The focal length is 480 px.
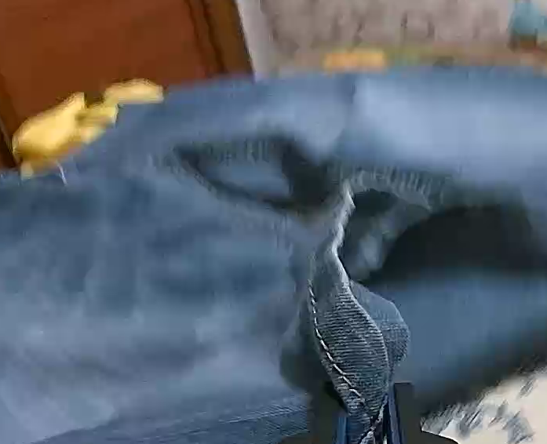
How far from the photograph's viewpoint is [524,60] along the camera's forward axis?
4.046ft

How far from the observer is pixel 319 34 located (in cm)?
216.6

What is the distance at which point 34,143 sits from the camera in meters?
0.787

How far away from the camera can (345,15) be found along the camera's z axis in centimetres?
204.9

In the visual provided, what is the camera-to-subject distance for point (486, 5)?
1.726m

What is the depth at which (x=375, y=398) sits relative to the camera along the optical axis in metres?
0.103

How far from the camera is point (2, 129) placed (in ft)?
2.825

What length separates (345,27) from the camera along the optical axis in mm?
2082

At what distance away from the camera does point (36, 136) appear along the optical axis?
2.632 ft
